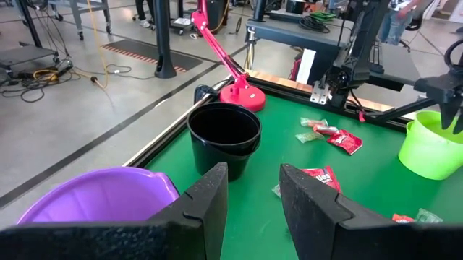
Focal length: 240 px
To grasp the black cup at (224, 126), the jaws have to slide left.
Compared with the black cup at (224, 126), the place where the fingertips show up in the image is lower.
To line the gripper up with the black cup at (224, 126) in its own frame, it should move 3.2 centimetres to the left and 11.4 centimetres down.
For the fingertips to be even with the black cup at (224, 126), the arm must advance 41.5 centimetres.
